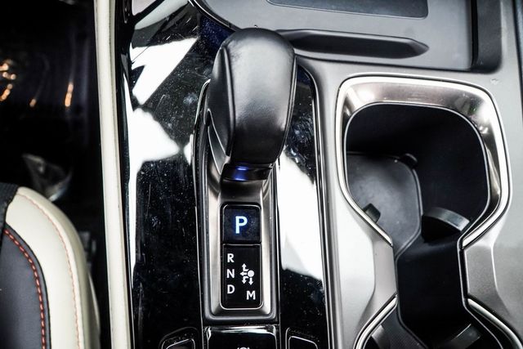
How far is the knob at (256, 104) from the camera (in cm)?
33.5
